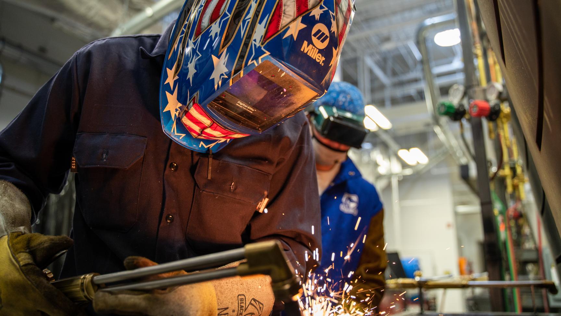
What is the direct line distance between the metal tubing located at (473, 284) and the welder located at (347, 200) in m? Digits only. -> 0.64
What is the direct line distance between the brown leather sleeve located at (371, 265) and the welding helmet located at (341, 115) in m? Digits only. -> 0.65
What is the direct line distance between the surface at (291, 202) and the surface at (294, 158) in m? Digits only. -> 0.15
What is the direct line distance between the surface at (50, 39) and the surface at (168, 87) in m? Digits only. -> 2.74
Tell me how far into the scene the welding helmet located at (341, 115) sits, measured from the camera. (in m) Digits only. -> 2.53
